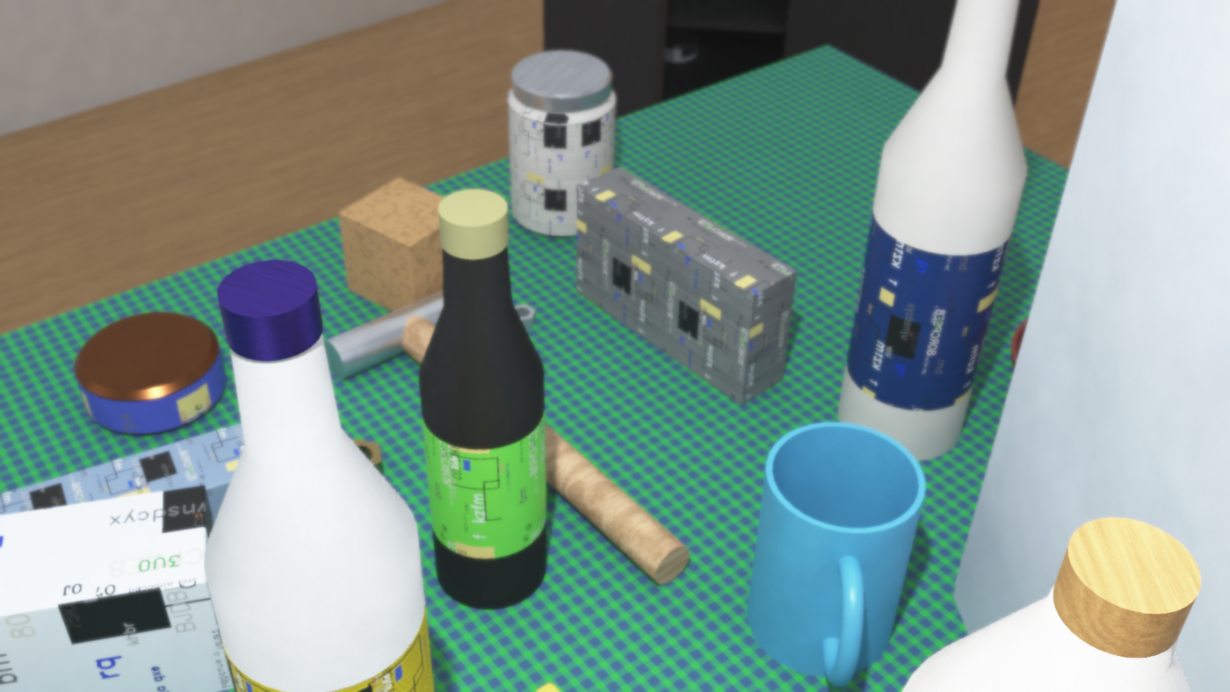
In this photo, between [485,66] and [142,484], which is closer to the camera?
[142,484]

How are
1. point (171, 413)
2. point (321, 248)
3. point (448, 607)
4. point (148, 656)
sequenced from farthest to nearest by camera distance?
point (321, 248) > point (171, 413) > point (448, 607) > point (148, 656)

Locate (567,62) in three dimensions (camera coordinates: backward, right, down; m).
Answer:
(-0.927, -0.033, -0.201)

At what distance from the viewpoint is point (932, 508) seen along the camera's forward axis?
2.479 ft

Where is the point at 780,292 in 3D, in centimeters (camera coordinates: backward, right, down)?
(-78.7, 10.0, -3.2)

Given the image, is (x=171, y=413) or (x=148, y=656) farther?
(x=171, y=413)

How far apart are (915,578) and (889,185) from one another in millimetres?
213

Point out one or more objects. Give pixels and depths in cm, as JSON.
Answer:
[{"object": "box", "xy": [394, 245], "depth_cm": 84.9}]

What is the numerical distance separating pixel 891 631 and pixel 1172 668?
36.4 centimetres

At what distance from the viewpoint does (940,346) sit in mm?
731

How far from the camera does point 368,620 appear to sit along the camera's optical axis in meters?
0.454

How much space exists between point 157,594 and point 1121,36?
470 mm

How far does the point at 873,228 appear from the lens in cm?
72.2

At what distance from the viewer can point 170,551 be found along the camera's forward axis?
61.0cm

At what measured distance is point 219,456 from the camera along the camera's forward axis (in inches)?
28.29

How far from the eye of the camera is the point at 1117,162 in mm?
501

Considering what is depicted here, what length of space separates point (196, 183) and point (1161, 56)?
252.3 centimetres

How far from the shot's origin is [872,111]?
1127mm
